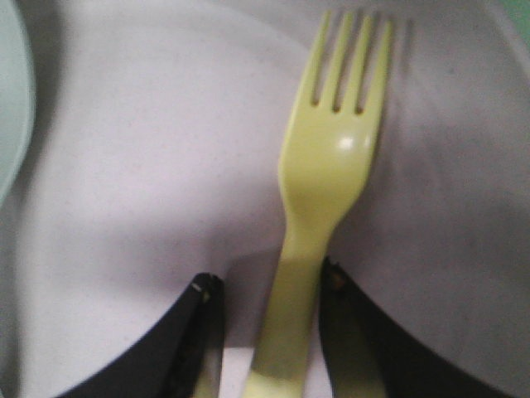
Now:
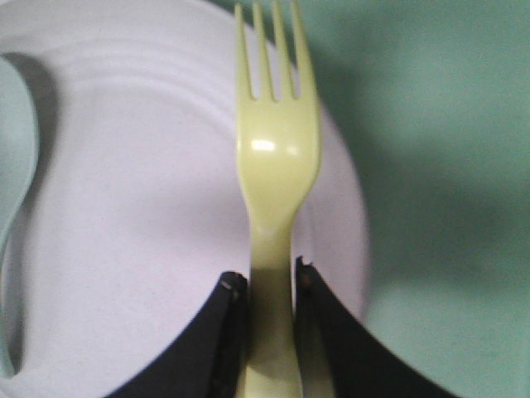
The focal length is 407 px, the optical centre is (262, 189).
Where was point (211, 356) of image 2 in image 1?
on the gripper
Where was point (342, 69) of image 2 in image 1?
out of view
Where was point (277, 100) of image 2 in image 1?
moved
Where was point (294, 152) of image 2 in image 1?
moved
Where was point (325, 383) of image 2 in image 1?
on the gripper
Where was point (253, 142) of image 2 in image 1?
moved
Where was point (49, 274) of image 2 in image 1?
[52, 285]
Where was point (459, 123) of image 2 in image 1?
out of view
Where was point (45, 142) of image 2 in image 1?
[43, 95]
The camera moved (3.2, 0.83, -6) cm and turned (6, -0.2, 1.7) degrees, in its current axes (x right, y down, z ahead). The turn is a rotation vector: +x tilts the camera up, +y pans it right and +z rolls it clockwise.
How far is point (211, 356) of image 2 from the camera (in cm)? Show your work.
Match in image 1: it moves with the camera, so can't triangulate
Estimated depth: about 7.3 cm
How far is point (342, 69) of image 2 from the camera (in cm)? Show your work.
Match in image 1: out of view, so can't triangulate
Estimated depth: about 17.8 cm
